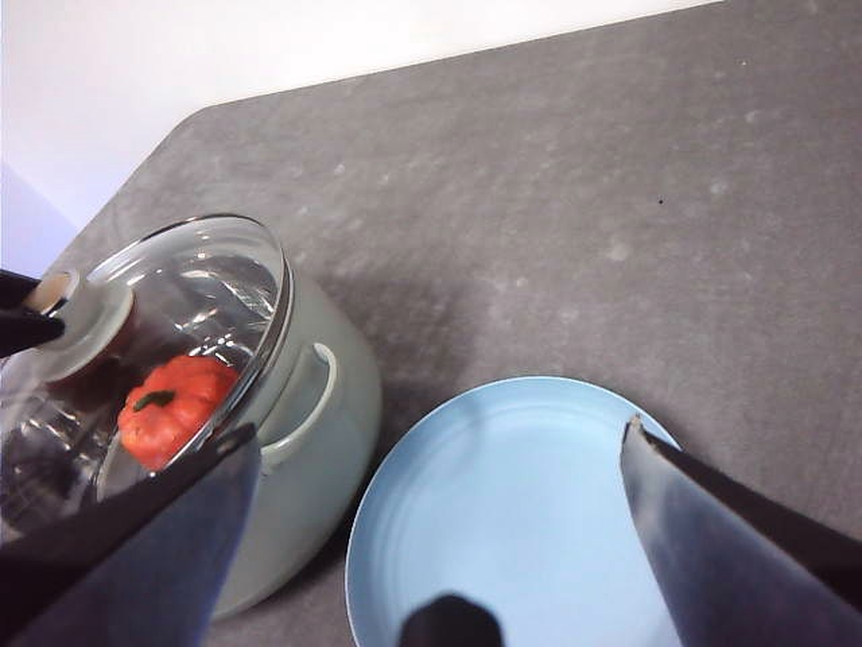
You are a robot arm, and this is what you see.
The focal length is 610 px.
For the slowest grab of the pumpkin at 174,405, should the gripper parked at the right or left edge of the picture be used? right
If a hand at the photo's centre reaches for the pumpkin at 174,405, does it go right or left? left
If you crop this photo a little at a time from the top edge, which of the lid at 202,297 or the pumpkin at 174,405 gets cut off first? the lid
